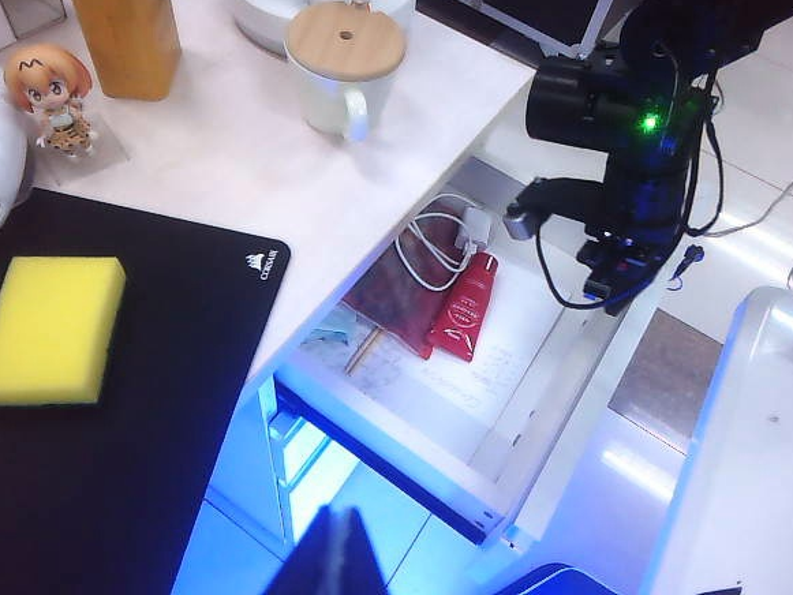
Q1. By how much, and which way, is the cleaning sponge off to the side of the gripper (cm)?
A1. left 21.7cm

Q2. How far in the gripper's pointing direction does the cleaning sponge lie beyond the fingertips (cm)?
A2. 26.1cm

